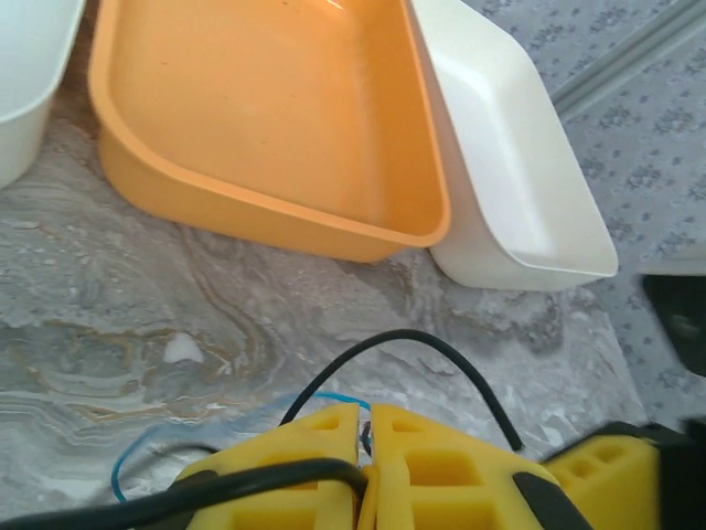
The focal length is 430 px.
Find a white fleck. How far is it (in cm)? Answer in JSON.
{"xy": [182, 348], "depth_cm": 24.7}
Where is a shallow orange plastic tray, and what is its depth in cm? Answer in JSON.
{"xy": [270, 122], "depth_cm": 35.3}
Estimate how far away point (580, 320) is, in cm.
55.2
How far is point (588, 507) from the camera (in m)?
0.142
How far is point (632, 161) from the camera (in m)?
0.667
